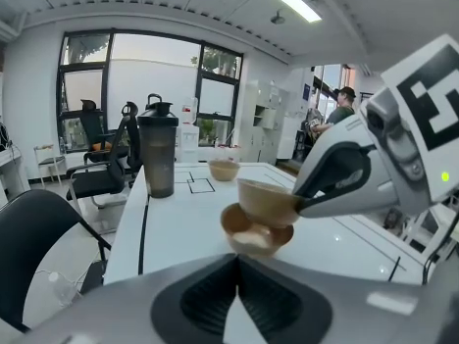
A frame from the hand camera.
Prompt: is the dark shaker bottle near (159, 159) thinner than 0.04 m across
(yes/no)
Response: No

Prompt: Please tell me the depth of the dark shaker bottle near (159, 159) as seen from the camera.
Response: About 11.9 in

